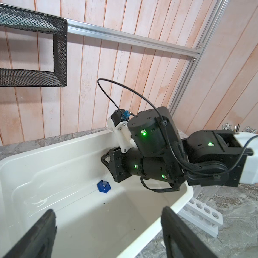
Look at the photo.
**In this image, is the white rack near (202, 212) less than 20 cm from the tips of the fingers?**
no

